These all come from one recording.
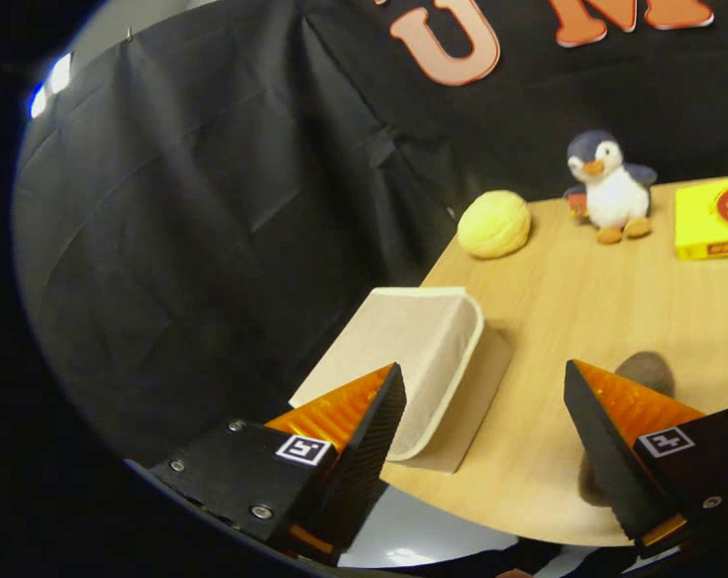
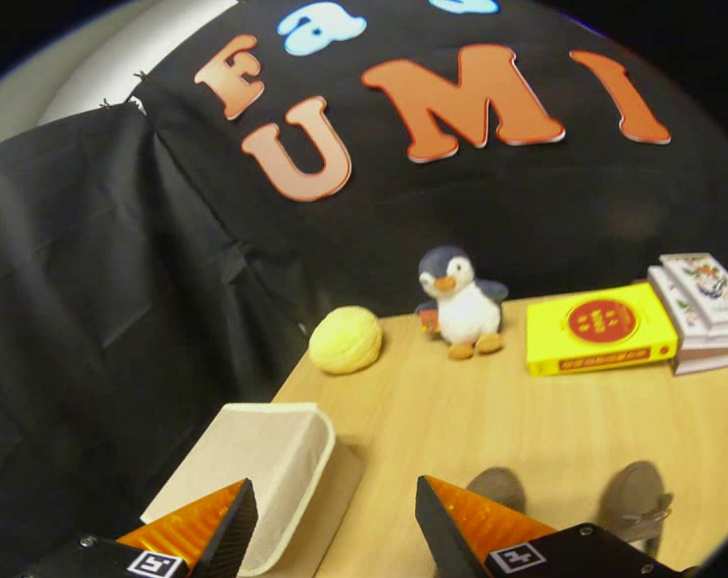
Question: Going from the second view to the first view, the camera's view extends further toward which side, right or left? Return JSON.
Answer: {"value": "left"}

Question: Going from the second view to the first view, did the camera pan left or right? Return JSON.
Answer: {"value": "left"}

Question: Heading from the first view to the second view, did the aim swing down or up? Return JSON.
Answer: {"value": "up"}

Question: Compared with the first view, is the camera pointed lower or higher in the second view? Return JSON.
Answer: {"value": "higher"}

